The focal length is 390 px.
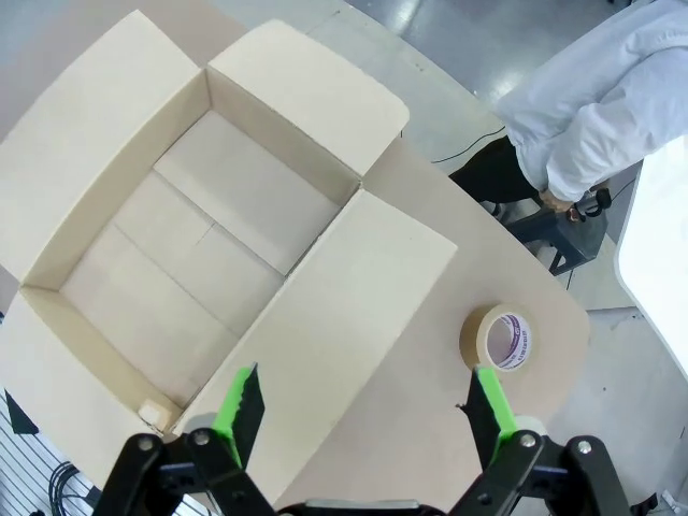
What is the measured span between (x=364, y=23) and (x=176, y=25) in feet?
4.678

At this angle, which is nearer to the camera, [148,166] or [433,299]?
[148,166]

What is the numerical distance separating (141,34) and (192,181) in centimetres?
21.2

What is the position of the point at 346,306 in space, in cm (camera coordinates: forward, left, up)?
(39.0, -0.2, -4.0)

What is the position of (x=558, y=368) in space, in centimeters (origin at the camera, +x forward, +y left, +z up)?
(56.3, -36.1, -16.9)

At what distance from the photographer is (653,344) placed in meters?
1.781

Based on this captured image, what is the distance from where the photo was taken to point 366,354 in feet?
1.207

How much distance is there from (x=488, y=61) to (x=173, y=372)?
81.16 inches

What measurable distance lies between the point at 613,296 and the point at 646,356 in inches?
20.61

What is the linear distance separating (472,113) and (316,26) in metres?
0.855

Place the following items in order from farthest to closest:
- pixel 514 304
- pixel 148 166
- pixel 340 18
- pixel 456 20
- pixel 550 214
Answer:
pixel 456 20, pixel 340 18, pixel 550 214, pixel 514 304, pixel 148 166

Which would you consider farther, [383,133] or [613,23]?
[613,23]

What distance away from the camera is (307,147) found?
0.442 meters

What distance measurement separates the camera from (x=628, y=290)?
2.125 ft

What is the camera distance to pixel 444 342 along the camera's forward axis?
52.9 centimetres

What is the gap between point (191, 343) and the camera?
0.460 meters

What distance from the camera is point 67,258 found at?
405 millimetres

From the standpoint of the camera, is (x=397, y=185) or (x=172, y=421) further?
(x=397, y=185)

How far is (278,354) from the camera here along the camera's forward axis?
0.378 m

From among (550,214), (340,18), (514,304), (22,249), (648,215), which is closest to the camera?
(22,249)

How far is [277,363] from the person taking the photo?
1.235ft

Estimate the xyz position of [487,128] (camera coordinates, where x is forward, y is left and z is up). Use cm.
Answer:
(167.3, -68.8, 67.0)

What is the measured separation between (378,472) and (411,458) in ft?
0.165
